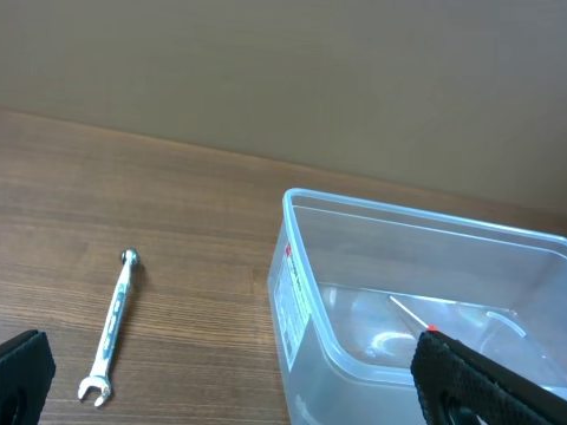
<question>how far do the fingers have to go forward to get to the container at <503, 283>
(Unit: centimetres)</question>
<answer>25.4</answer>
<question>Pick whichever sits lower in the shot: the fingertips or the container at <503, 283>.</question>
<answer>The fingertips.</answer>
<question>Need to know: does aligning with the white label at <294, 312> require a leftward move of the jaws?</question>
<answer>Nope.</answer>
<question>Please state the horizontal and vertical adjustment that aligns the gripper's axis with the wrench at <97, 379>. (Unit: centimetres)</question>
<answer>left 8.9, down 13.3</answer>
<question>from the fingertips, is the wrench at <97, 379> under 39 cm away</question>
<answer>Yep.</answer>
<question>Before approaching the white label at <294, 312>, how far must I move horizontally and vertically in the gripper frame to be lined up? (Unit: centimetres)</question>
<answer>right 4.0, down 10.0</answer>
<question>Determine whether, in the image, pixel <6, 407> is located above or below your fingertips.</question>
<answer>Below.</answer>
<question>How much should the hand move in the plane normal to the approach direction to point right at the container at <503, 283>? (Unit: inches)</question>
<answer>right 11.0, down 6.6</answer>
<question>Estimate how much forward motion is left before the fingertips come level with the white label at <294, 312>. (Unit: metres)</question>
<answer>0.131</answer>
